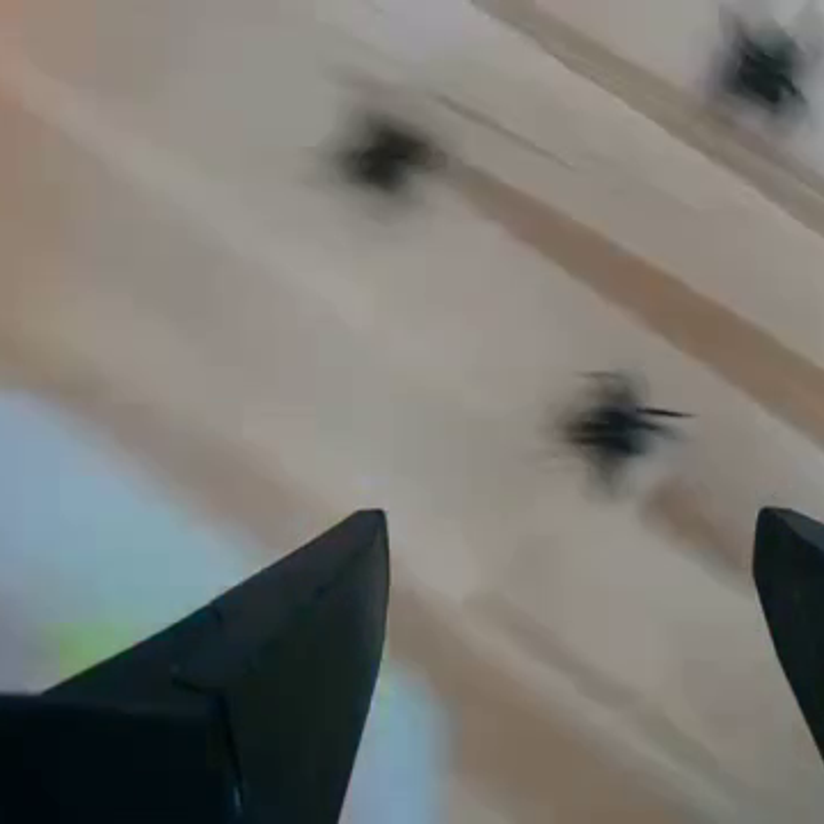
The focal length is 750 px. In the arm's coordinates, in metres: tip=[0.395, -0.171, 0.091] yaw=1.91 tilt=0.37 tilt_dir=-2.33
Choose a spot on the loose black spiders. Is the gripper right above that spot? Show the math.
Loose black spiders: pixel (619, 424)
Where the gripper would land: (614, 468)
Gap right in the image: about 0.001 m
Gap up in the image: about 0.012 m
Image right, in the arm's axes = (cos(yaw), sin(yaw)) = (cos(1.91), sin(1.91)) = (-0.333, 0.943)
Image up, in the arm's axes = (-sin(yaw), cos(yaw)) = (-0.943, -0.333)
Move = gap right * image right + gap up * image up = 0.001 * (-0.333, 0.943) + 0.012 * (-0.943, -0.333) = (-0.012, -0.003) m
Goal = tip + move = (0.395, -0.171) + (-0.012, -0.003) = (0.383, -0.174) m
Length of the move = sqrt((-0.012)^2 + (-0.003)^2) = 0.012 m
Lined up (within 0.02 m)? 0.012 < 0.02, so yes
